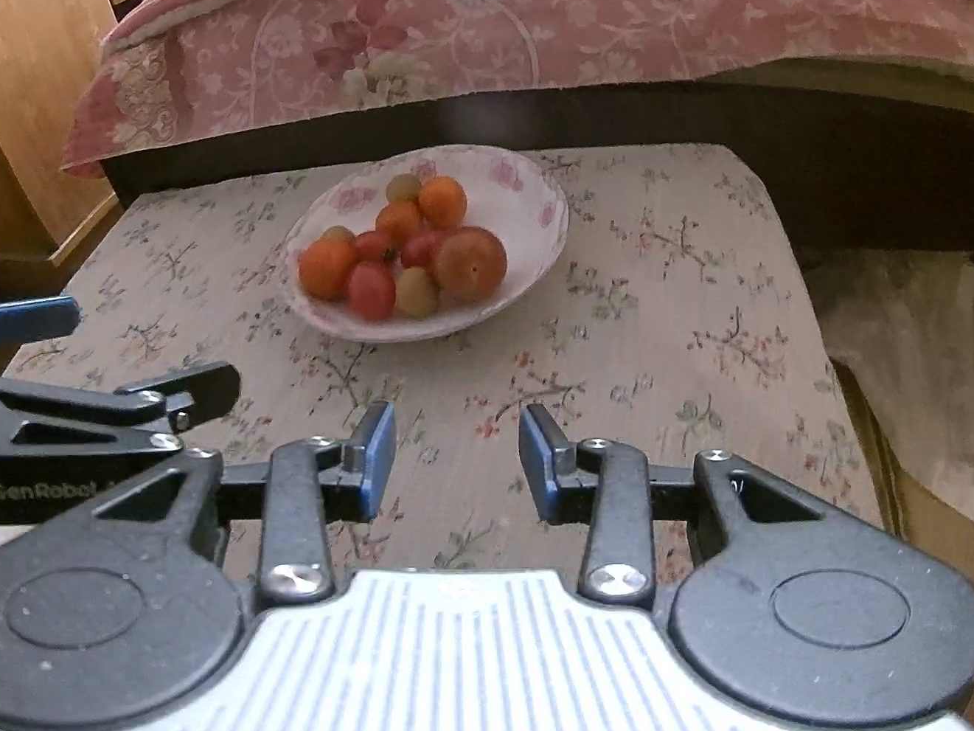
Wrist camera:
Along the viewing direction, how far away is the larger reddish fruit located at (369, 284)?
30.9 cm.
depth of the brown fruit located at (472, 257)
29.3 cm.
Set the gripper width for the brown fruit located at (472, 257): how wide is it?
3.8 cm.
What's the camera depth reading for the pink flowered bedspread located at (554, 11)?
36.1 cm.
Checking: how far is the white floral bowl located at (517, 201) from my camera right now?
36.3 cm.
